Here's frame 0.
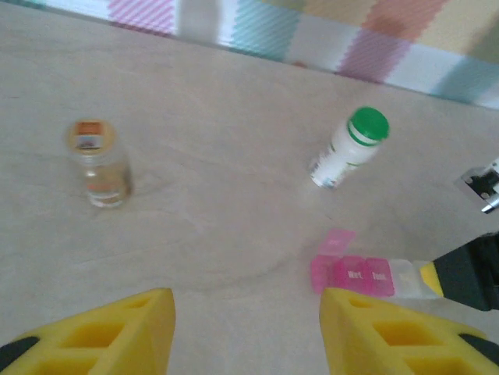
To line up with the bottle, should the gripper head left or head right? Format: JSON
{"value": "right"}
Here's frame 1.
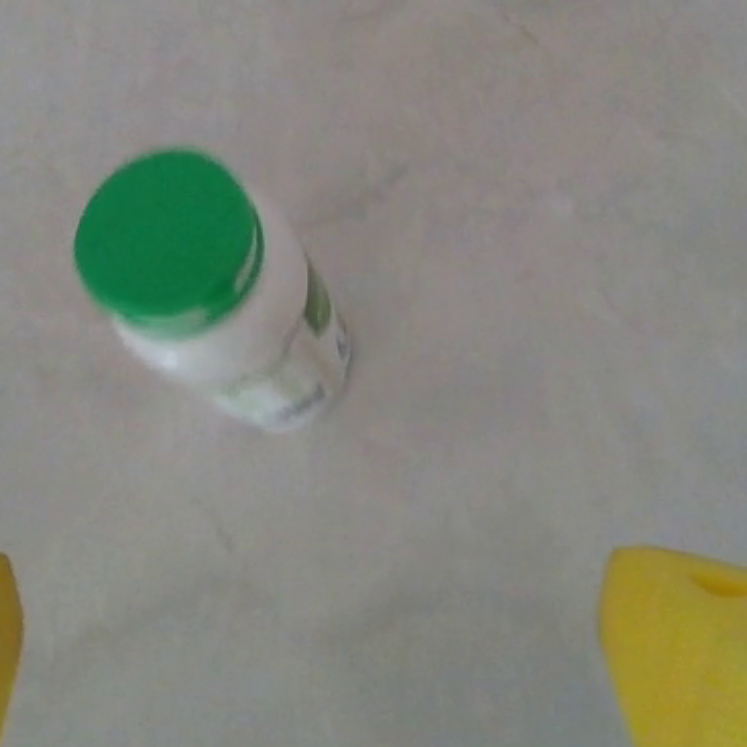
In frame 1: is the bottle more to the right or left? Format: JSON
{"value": "left"}
